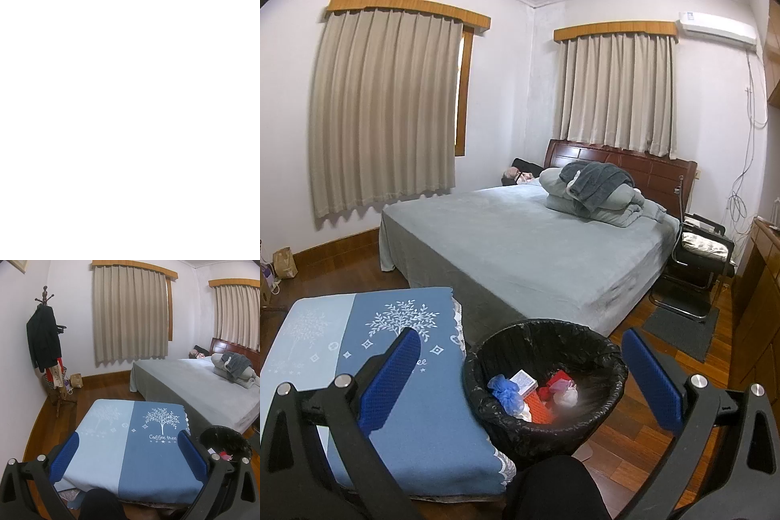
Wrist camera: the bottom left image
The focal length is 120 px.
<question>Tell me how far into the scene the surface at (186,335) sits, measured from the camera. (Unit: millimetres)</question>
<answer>2658 millimetres.</answer>
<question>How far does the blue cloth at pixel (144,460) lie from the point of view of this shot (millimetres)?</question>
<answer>427 millimetres.</answer>
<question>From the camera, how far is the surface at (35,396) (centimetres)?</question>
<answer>122.9 centimetres.</answer>
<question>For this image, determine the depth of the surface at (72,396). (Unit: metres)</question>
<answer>1.951 metres.</answer>
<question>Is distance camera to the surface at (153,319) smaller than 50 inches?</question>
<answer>No.</answer>
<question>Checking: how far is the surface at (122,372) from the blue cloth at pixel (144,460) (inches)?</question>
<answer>86.9 inches.</answer>
